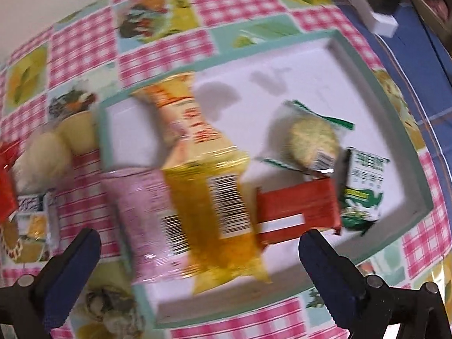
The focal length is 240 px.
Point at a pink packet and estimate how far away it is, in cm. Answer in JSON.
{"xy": [140, 194], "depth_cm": 18.7}
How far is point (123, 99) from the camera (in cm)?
24.7
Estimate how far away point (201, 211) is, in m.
0.174
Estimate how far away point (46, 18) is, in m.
0.333
